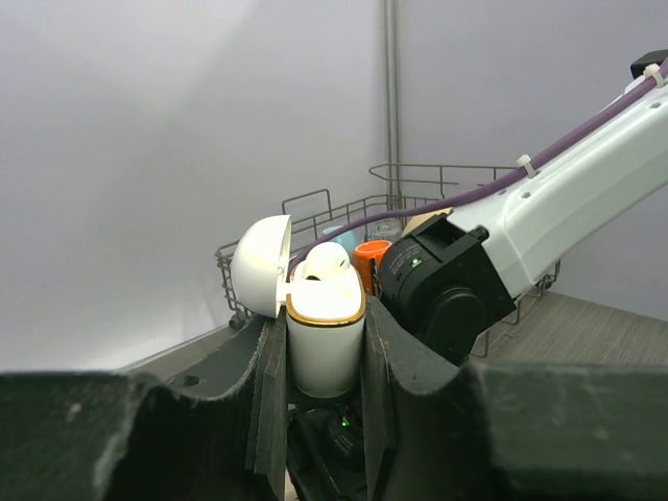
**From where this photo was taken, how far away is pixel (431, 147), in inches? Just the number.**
37.6

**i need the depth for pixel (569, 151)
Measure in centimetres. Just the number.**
25.6

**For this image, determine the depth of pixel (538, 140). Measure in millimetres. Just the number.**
780

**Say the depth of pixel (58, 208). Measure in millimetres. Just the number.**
592

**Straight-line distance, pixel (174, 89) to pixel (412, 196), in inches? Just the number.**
23.5

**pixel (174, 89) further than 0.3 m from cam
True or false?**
True.

